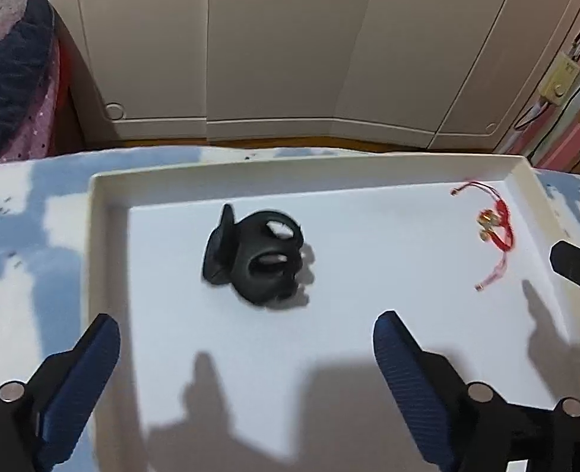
the point at (173,414) camera range (millimetres):
158
the point at (262,412) camera range (millimetres):
169
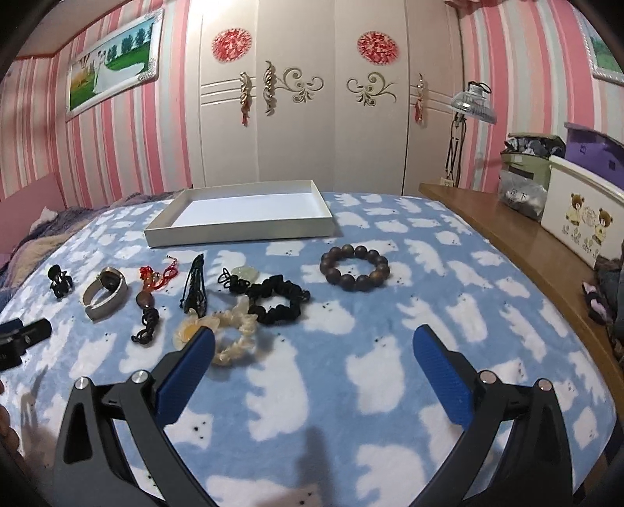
the point at (287,360) camera range (millimetres):
197
the point at (379,184) camera range (millimetres):
1260
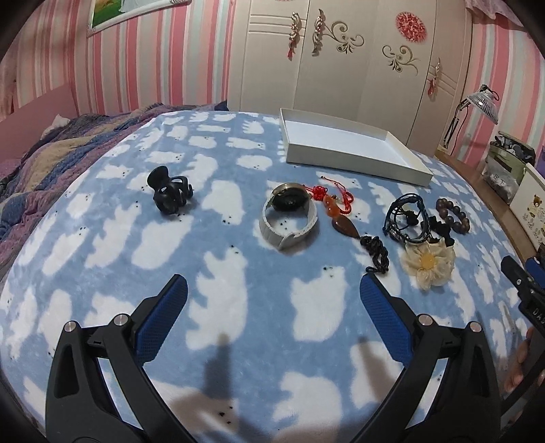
the point at (390,241) camera range (millimetres):
238
the point at (271,152) camera range (millimetres):
365
